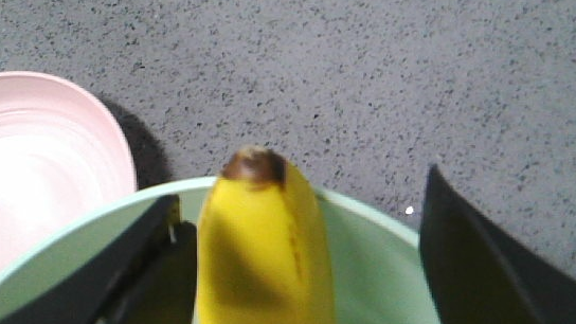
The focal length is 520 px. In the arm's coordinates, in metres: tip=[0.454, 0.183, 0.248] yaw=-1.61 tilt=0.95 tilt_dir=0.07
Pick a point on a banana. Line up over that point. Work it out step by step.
Banana: at (266, 300)
Going straight down, the gripper lands at: (325, 265)
Offset right in the image ≈ -0.016 m
Offset up in the image ≈ -0.010 m
Image right, in the arm's axes = (cos(yaw), sin(yaw)) = (cos(-1.61), sin(-1.61)) = (-0.039, -0.999)
Image up, in the arm's axes = (-sin(yaw), cos(yaw)) = (0.999, -0.039)
Move = offset right × image right + offset up × image up = -0.016 × (-0.039, -0.999) + (-0.010) × (0.999, -0.039) = (-0.009, 0.016) m
Target = tip + move = (0.454, 0.183) + (-0.009, 0.016) = (0.445, 0.199) m
Length of the move = √((-0.009)² + 0.016²) = 0.018 m
Lined up already (within 0.02 m)? 0.018 < 0.02, so yes
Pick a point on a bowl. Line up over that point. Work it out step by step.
Bowl: at (385, 309)
Going straight down, the gripper lands at: (325, 265)
Offset right in the image ≈ 0.014 m
Offset up in the image ≈ -0.002 m
Image right, in the arm's axes = (cos(yaw), sin(yaw)) = (cos(-1.61), sin(-1.61)) = (-0.039, -0.999)
Image up, in the arm's axes = (-sin(yaw), cos(yaw)) = (0.999, -0.039)
Move = offset right × image right + offset up × image up = 0.014 × (-0.039, -0.999) + (-0.002) × (0.999, -0.039) = (-0.003, -0.014) m
Target = tip + move = (0.454, 0.183) + (-0.003, -0.014) = (0.451, 0.169) m
Length of the move = √((-0.003)² + (-0.014)²) = 0.014 m
Lined up already (within 0.02 m)? 0.014 < 0.02, so yes
